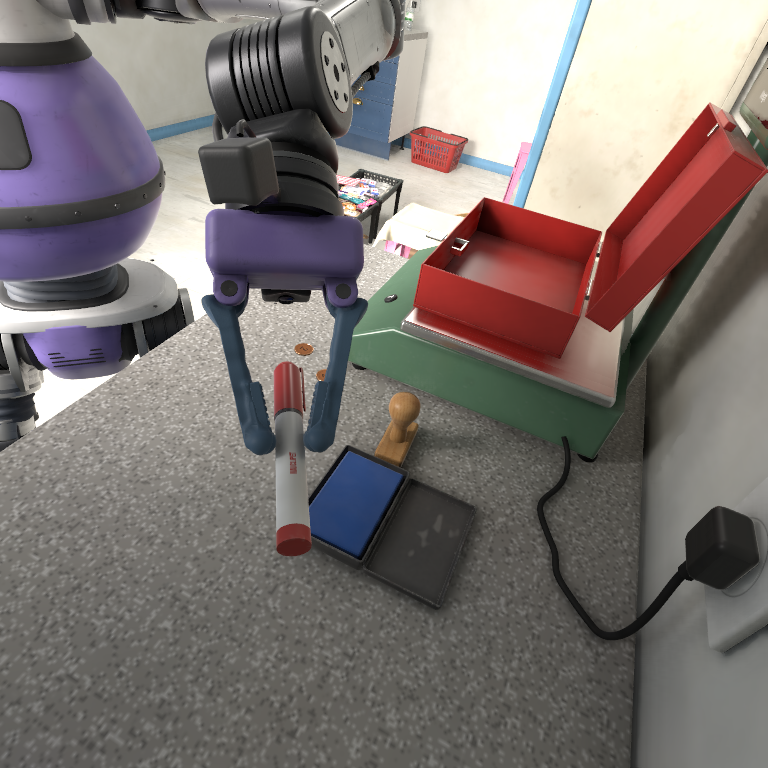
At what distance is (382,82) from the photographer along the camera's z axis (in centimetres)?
366.4

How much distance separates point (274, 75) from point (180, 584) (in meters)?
0.364

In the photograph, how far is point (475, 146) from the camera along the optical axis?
416.5 centimetres

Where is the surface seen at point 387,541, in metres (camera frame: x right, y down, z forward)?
(0.003, 0.141, 0.434)

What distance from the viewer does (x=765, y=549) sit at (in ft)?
0.902

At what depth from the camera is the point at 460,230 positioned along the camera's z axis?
617mm

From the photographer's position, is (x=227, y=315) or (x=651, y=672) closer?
(x=227, y=315)

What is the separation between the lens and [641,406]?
63.4 centimetres

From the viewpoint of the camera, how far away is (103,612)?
1.187 ft

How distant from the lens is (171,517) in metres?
0.427

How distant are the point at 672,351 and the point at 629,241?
15.2 centimetres

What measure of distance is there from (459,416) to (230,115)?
39.3 centimetres

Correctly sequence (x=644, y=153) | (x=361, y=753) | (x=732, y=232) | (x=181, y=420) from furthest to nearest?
1. (x=644, y=153)
2. (x=732, y=232)
3. (x=181, y=420)
4. (x=361, y=753)

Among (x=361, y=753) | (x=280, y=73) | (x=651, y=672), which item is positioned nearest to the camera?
(x=280, y=73)

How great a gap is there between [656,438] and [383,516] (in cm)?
33.3

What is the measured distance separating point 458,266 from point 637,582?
0.402 m

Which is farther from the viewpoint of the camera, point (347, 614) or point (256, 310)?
point (256, 310)

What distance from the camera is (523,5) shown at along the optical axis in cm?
349.9

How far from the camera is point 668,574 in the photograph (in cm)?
39.6

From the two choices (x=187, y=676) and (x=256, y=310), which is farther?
(x=256, y=310)

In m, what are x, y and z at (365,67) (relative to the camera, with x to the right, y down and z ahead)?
(-0.015, -0.262, 0.400)

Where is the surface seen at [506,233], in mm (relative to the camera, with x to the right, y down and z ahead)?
(178, -218, 703)

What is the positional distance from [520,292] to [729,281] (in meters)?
0.218
